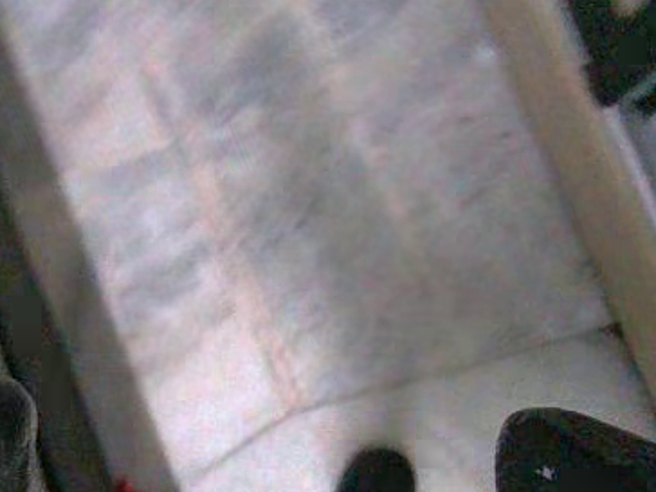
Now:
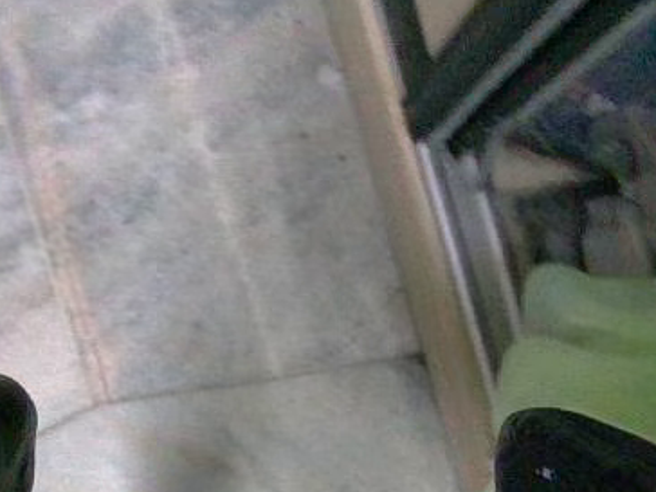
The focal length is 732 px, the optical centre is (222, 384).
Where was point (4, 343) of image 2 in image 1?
[191, 362]
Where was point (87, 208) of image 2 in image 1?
[258, 219]
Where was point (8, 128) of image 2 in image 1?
[171, 151]
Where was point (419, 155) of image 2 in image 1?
[606, 122]
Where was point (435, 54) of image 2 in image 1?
[632, 11]
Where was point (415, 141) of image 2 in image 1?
[601, 107]
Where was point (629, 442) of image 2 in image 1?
on the gripper
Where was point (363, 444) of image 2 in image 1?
hidden
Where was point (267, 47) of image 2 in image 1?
[417, 36]
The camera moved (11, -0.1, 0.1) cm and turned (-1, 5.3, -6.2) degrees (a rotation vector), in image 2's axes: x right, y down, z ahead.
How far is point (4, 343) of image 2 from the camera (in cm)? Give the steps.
Match in image 1: (191, 362)
Lens distortion: small
Corrected for the turn = (191, 362) rotated by (1, -5.3, 6.2) degrees = (126, 342)
Disparity in x = 126 − 4 = 122 px
Pixels from centre = 126 − 222 = -96 px
Depth = (focal length × move right − pixels from centre × move ahead) ÷ disparity = (732 × 11 − (-96) × 0.1) ÷ 122 = (8052 − (-9.6)) ÷ 122 = 8061.6 ÷ 122 = 66.1 cm
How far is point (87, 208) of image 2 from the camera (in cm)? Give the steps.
Match in image 1: (258, 219)
Lens distortion: small
Corrected for the turn = (258, 219) rotated by (1, -5.3, 6.2) degrees = (209, 207)
Disparity in x = 209 − 87 = 122 px
Pixels from centre = 209 − 222 = -13 px
Depth = (focal length × move right − pixels from centre × move ahead) ÷ disparity = (732 × 11 − (-13) × 0.1) ÷ 122 = (8052 − (-1.3)) ÷ 122 = 8053.3 ÷ 122 = 66.0 cm
